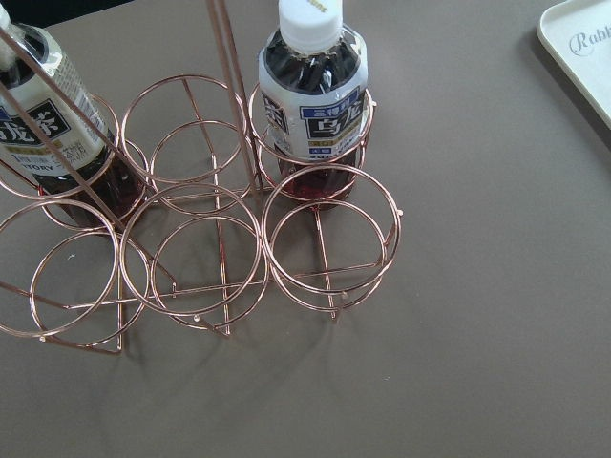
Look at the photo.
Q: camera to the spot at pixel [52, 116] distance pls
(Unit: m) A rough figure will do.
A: 0.25 m.
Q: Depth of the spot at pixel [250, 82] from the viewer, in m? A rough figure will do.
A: 0.45 m.
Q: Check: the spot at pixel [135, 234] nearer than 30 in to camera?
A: Yep.
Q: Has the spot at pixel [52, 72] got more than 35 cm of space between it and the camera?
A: Nope.
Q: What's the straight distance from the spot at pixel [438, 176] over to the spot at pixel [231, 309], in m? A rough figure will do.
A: 0.22 m.
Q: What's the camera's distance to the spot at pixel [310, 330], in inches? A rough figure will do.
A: 14 in.
